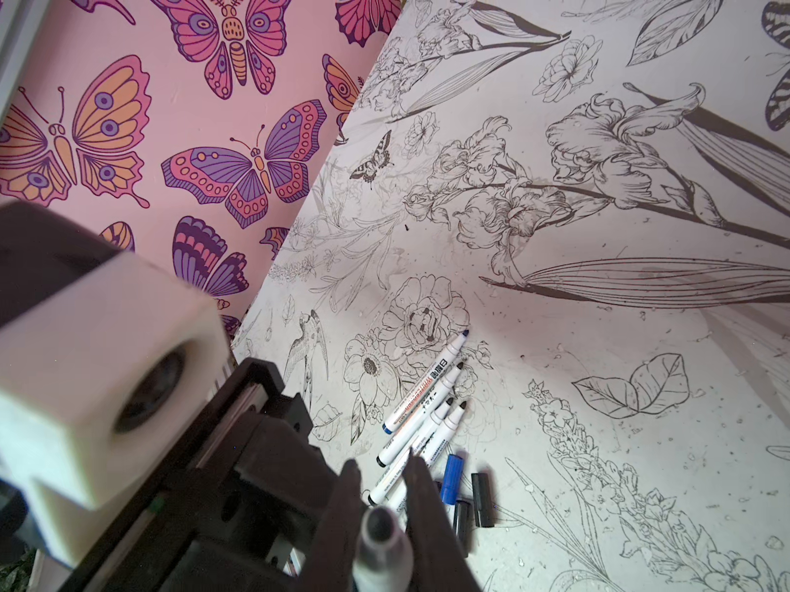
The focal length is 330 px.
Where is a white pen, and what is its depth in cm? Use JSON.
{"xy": [451, 350], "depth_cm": 31.0}
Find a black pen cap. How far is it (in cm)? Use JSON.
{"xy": [481, 479], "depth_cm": 26.4}
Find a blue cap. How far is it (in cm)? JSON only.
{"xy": [454, 463], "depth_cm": 28.0}
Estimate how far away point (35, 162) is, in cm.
45.2
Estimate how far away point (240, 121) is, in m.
0.563
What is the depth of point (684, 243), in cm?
22.9
